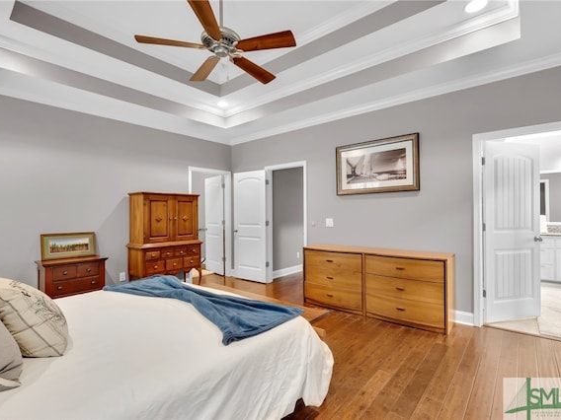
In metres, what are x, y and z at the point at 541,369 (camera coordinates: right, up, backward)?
(2.11, -1.29, -2.32)

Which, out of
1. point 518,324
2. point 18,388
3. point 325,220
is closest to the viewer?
point 18,388

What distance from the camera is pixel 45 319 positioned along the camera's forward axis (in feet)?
4.75

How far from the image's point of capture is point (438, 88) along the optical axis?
3.38 m

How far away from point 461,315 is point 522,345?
63cm

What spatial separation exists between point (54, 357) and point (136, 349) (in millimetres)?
346

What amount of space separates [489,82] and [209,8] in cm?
297

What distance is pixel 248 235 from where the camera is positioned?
18.1 feet

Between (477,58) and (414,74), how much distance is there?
0.56 metres

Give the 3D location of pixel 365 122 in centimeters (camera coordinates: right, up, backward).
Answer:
(119, 121, -405)

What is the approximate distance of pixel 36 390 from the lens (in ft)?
3.58

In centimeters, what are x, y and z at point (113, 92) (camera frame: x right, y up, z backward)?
(-204, 144, -365)

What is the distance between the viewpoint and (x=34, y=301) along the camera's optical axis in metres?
1.51

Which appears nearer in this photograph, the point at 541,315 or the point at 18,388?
the point at 18,388

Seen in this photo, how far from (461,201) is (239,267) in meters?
3.89

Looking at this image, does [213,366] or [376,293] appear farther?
[376,293]

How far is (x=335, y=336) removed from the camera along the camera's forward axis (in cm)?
300

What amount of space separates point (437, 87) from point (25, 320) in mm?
4090

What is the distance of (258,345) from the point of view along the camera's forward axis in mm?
1512

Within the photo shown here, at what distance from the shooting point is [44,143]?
3.69 metres

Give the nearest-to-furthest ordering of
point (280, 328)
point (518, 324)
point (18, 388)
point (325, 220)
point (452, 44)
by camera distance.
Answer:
point (18, 388), point (280, 328), point (452, 44), point (518, 324), point (325, 220)

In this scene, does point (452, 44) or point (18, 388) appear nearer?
point (18, 388)

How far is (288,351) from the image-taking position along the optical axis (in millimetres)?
1646
